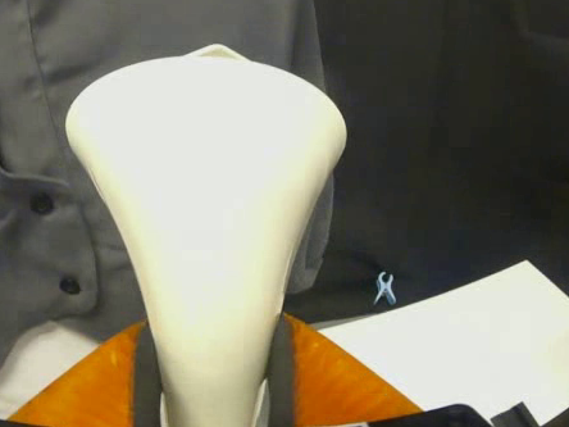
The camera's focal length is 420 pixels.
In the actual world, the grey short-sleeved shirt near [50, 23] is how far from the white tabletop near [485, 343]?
The Euclidean distance from the grey short-sleeved shirt near [50, 23] to the white tabletop near [485, 343] measures 0.820 meters.
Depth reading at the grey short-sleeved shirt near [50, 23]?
The estimated depth of the grey short-sleeved shirt near [50, 23] from the camera is 0.191 meters.
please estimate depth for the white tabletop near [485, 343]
The white tabletop near [485, 343] appears at a camera distance of 0.685 meters.
